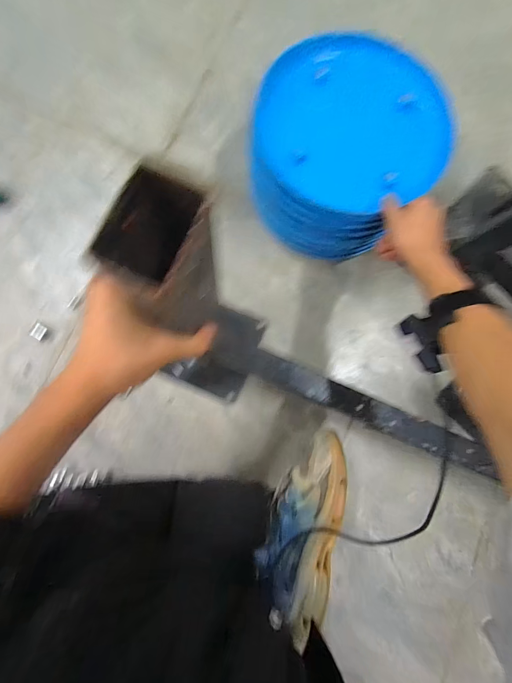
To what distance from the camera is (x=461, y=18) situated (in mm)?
728

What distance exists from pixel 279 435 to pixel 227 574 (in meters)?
0.21

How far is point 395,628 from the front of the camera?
0.51 m

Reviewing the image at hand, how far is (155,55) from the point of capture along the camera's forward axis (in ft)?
2.10

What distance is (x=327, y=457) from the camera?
448 mm

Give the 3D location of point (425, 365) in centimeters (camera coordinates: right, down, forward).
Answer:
(19.3, 2.7, 35.1)

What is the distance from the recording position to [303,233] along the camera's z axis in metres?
0.52

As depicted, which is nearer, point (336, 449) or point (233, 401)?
point (336, 449)

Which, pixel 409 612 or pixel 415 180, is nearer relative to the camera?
pixel 415 180

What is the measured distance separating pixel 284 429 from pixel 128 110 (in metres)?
0.68

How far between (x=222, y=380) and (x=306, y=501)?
23.1cm

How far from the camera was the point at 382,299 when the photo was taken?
1.916 feet

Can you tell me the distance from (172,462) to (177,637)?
22.8 cm

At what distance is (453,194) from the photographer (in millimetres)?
643

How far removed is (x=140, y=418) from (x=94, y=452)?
0.295 feet

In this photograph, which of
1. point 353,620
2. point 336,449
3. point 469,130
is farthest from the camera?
point 469,130

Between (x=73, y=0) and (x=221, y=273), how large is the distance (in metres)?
0.68

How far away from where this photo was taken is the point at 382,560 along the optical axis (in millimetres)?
523

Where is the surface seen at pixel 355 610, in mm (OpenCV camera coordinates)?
(165, 448, 512)

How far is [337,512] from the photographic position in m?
0.43

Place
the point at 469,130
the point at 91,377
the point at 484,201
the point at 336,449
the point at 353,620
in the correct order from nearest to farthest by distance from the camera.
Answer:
the point at 91,377 → the point at 336,449 → the point at 353,620 → the point at 484,201 → the point at 469,130

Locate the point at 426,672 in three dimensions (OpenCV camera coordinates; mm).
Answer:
(269, 524, 488)

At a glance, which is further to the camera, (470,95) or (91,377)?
(470,95)
